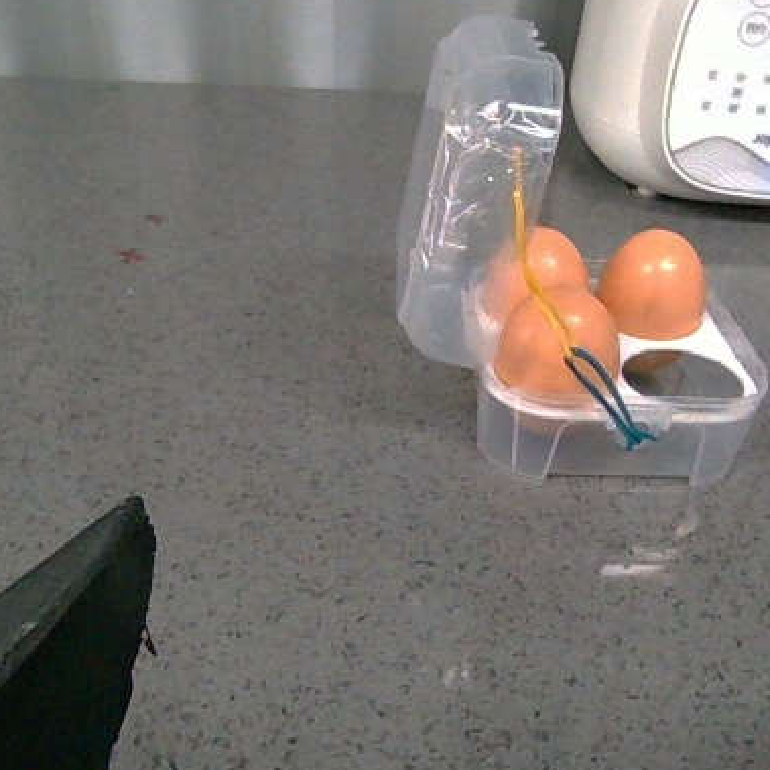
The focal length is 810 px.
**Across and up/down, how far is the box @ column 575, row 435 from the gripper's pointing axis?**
0.046 m right, 0.088 m down.

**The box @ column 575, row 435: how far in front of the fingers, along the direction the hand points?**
About 0.143 m.

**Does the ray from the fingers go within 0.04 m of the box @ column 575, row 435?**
No.

